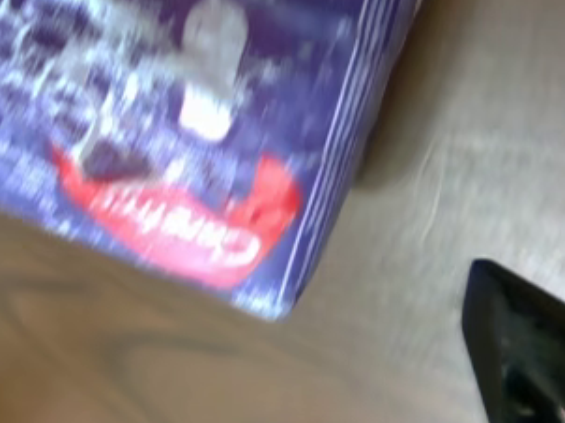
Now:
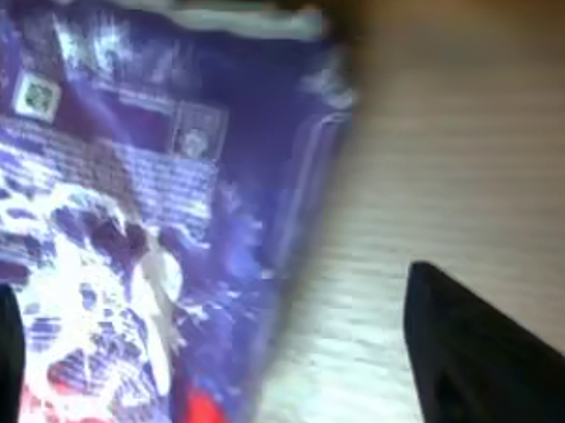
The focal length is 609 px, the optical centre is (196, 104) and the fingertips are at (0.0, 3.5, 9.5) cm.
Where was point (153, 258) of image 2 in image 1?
[211, 7]
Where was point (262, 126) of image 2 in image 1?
out of view
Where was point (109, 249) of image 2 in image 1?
[159, 1]
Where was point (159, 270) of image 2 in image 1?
[218, 21]
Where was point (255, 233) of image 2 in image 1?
out of view
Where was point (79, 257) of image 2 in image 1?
[125, 12]
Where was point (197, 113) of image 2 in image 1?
out of view
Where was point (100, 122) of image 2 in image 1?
out of view
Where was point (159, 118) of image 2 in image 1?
out of view
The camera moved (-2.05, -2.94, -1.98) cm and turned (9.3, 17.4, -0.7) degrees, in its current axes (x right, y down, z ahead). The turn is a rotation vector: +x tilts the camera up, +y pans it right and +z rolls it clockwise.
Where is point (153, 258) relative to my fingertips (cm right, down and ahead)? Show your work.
Match in image 1: (211, 7)
Lens distortion: small
With the camera's turn undone = (211, 7) rotated by (-9.3, -17.4, 0.7) degrees = (23, 105)
Parallax in y = 105 − 258 = -153 px
Pixels from centre = 105 − 104 = 1 px
Depth = (focal length × move down − pixels from centre × move ahead) ÷ parallax = (609 × (-2.94) − 1 × (-1.98)) ÷ (-153) = (-1790.46 − (-1.98)) ÷ (-153) = -1788.48 ÷ (-153) = 11.7 cm
Right of the camera = (x − centre x) × depth ÷ focal length = (153 − 196) × 11.7 ÷ 609 = -0.8 cm
Down from the camera = (y − centre y) × depth ÷ focal length = (258 − 104) × 11.7 ÷ 609 = 3.0 cm
From the fingertips = (right, down, depth) − fingertips = (-0.8, 3.0, 11.7) − (0.0, 3.5, 9.5) = (-0.8, -0.5, 2.2) cm
Would the fingertips close on that exact spot? no
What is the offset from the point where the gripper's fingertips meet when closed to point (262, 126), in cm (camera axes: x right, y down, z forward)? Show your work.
Match in image 1: out of view, so can't triangulate
Estimated depth ≈ 12.3 cm
Right of the camera = (x − centre x) × depth ÷ focal length = (262 − 196) × 12.3 ÷ 609 = 1.3 cm
Down from the camera = (y − centre y) × depth ÷ focal length = (126 − 104) × 12.3 ÷ 609 = 0.4 cm
From the fingertips = (right, down, depth) − fingertips = (1.3, 0.4, 12.3) − (0.0, 3.5, 9.5) = (1.3, -3.1, 2.8) cm
Would the fingertips close on that exact spot? no
